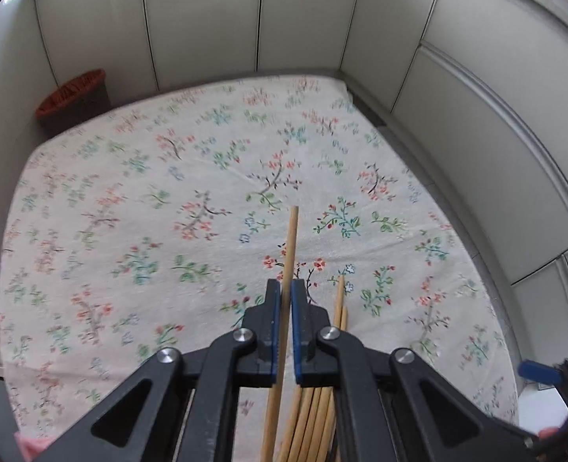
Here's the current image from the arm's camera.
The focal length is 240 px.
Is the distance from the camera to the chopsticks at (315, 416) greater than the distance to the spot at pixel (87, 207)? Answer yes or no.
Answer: No
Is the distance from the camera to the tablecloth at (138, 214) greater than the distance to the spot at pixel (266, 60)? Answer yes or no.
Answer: No
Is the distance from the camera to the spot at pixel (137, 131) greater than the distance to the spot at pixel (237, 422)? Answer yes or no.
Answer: Yes
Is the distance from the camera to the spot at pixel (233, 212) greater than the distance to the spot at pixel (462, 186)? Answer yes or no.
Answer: No
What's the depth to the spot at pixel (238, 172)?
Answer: Approx. 27.6 cm
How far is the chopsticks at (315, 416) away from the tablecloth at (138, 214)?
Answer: Approx. 26.8 cm
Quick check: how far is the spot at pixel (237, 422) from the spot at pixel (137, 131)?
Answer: Approx. 38.5 cm
